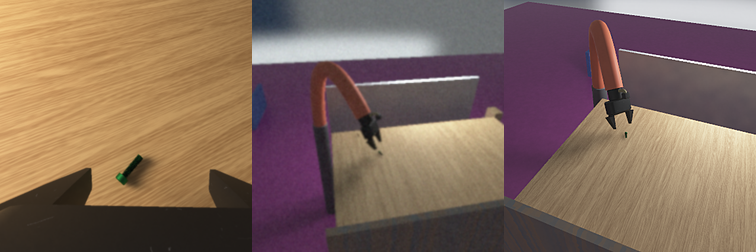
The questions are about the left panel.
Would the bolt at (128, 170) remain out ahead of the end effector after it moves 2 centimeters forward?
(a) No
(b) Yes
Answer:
b
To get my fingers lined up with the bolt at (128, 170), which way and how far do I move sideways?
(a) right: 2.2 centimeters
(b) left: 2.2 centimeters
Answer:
b
